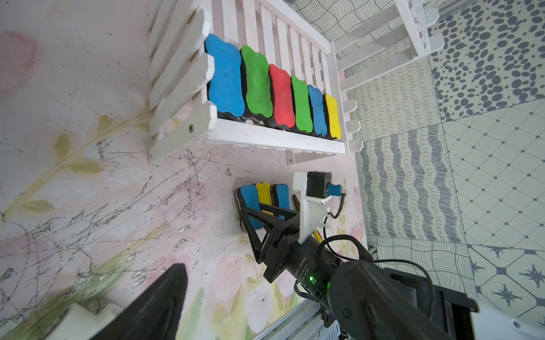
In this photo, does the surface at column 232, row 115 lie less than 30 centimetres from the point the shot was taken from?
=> Yes.
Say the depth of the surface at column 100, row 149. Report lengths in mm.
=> Depth: 225 millimetres.
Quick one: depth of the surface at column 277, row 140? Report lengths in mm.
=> The depth is 228 millimetres.
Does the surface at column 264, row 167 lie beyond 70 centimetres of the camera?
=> No.
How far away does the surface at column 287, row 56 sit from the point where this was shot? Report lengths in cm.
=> Depth: 28.9 centimetres.
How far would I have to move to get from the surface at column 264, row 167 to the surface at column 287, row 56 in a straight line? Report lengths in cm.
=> It comes to 19.9 centimetres.
